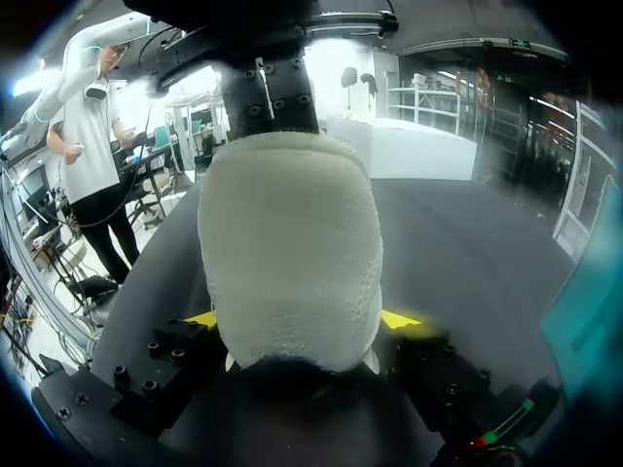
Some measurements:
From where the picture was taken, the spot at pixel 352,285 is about 6 cm away.
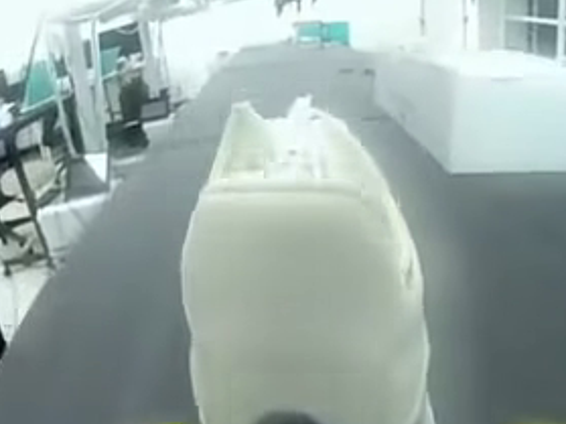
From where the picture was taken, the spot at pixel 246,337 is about 10 cm away.
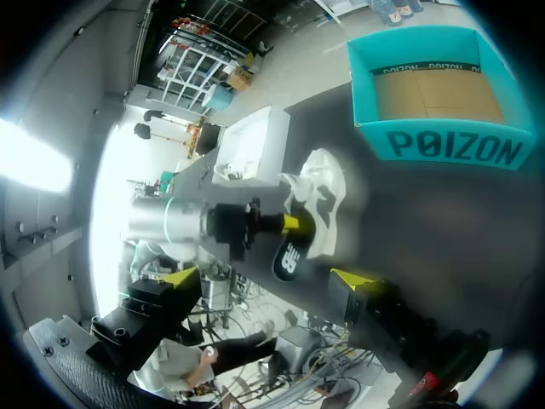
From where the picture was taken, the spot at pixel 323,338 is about 95 cm away.
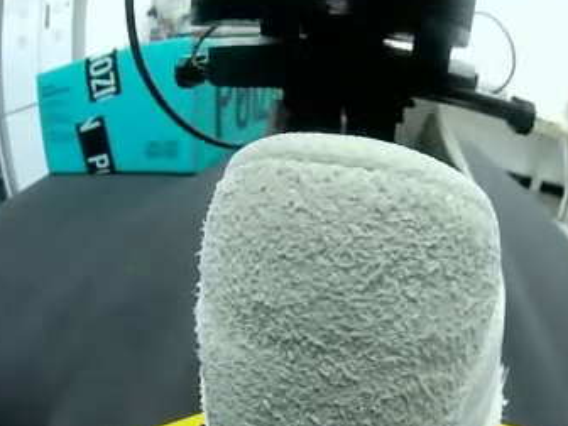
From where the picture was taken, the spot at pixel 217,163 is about 44 cm away.
